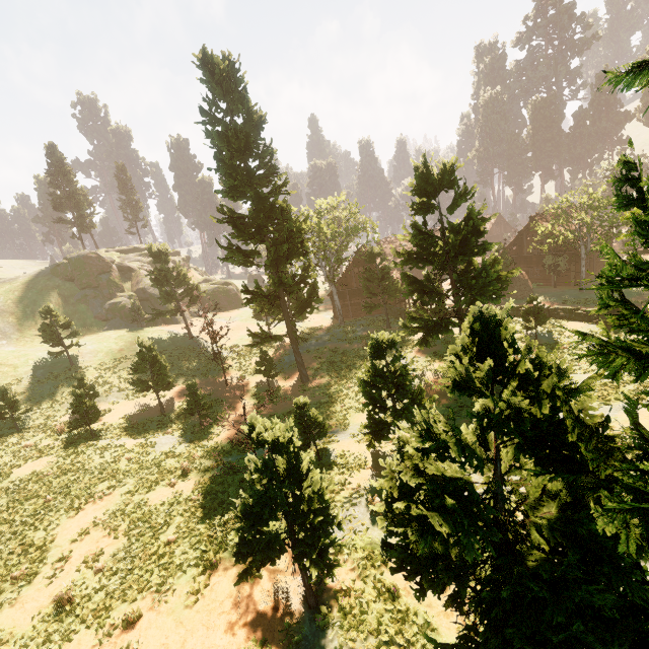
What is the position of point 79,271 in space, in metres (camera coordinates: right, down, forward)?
(-32.19, -7.00, 42.66)

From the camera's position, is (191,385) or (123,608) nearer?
(123,608)

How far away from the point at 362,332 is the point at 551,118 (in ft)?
273

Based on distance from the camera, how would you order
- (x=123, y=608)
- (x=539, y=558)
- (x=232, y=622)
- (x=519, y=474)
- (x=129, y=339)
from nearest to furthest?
(x=539, y=558) < (x=519, y=474) < (x=232, y=622) < (x=123, y=608) < (x=129, y=339)

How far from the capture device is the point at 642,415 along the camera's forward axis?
502 inches

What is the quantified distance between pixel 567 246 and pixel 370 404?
31049 millimetres

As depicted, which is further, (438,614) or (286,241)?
(286,241)

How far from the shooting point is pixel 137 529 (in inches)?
552

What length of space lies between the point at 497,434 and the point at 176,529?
14853 mm

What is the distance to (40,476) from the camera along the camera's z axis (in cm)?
1758

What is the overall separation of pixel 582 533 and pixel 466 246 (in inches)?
600

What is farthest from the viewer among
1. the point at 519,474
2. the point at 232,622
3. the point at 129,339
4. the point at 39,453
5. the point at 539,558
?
the point at 129,339

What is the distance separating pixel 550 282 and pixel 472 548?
4172cm

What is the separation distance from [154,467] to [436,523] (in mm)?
18825

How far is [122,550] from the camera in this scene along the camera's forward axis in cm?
1316

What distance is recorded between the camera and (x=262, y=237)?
23.0 metres

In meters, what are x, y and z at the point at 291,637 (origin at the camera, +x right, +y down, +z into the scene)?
(-0.91, 8.60, 8.92)

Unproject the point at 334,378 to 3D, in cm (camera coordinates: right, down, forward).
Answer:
(82, 459, 2745)

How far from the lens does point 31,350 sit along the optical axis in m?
33.5

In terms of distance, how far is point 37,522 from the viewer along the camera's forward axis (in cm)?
1480

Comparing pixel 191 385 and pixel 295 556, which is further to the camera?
pixel 191 385

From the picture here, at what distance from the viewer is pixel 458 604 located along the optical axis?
5.73 meters

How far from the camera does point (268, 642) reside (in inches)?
354
